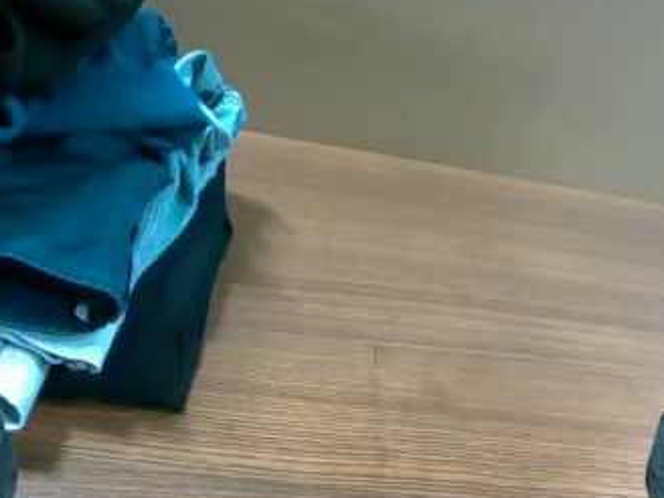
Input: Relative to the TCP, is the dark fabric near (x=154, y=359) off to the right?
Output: no
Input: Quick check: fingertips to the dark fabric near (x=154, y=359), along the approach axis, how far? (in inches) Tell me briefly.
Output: 7.2 inches from the fingertips.
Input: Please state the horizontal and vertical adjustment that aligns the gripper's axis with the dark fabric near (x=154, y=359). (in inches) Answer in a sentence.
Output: It's 3.5 inches left and 5.2 inches down in the gripper's frame.
